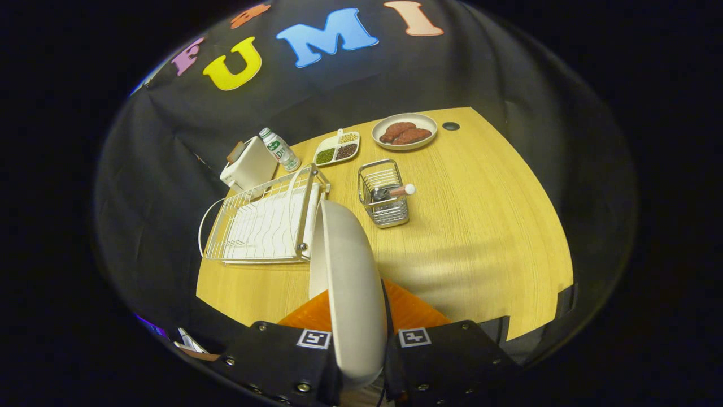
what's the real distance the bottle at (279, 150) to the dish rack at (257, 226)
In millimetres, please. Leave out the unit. 277
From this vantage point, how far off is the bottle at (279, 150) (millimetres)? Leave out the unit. 508
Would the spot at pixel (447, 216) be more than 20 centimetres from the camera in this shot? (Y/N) Y
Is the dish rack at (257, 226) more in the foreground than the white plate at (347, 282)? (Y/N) N
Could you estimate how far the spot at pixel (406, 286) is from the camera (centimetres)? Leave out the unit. 27.5
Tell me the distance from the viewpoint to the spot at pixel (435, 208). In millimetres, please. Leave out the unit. 345
